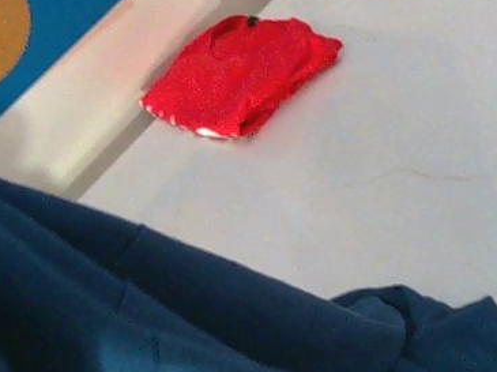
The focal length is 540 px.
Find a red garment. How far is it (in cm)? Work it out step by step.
Pixel: (245, 64)
Edges: (179, 126), (298, 20)
Apparent size = √((298 − 179)² + (126 − 20)²) = 159 px
Physical size ≈ 19.7 cm
Distance from the camera = focal length × physical size ÷ apparent size = 540 × 19.7 ÷ 159 = 66.9 cm
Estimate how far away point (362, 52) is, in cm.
61.4
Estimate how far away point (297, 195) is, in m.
0.53
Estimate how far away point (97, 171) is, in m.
0.77
